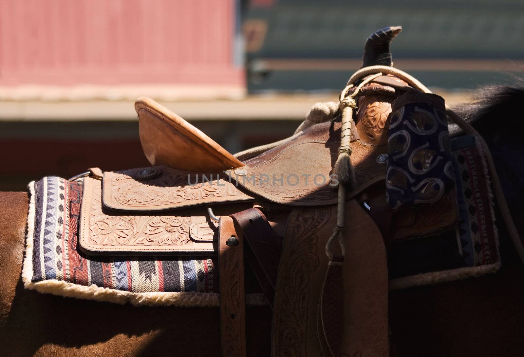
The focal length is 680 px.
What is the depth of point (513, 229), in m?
1.026
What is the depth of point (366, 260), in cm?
101.5
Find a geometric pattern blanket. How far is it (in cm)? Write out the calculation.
Pixel: (201, 275)
Edge pixels: (26, 264), (495, 231)
Apparent size = sqrt((495 - 26)**2 + (264 - 231)**2) = 470 px
Physical size ~ 70.8 cm
Depth = focal length * physical size / apparent size = 680 * 70.8 / 470 = 102.4 cm
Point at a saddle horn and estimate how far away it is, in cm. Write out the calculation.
Pixel: (380, 47)
Edge pixels: (363, 68), (393, 26)
Apparent size = sqrt((393 - 363)**2 + (68 - 26)**2) = 52 px
Physical size ~ 9.4 cm
Depth = focal length * physical size / apparent size = 680 * 9.4 / 52 = 122.9 cm
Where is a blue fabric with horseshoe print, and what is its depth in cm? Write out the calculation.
Pixel: (418, 151)
Edge pixels: (416, 203), (420, 92)
Apparent size = sqrt((420 - 416)**2 + (203 - 92)**2) = 111 px
Physical size ~ 16.8 cm
Depth = focal length * physical size / apparent size = 680 * 16.8 / 111 = 102.9 cm
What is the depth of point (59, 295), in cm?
101.4
